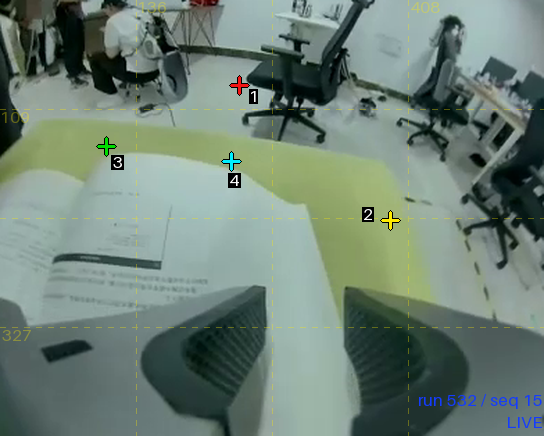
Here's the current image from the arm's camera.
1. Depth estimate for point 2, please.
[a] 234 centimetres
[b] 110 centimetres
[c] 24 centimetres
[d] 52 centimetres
[c]
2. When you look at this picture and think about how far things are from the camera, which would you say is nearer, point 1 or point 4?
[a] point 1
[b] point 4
[b]
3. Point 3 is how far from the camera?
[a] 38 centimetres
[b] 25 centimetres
[b]
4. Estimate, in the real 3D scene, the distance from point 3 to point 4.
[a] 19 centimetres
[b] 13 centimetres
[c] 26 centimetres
[a]
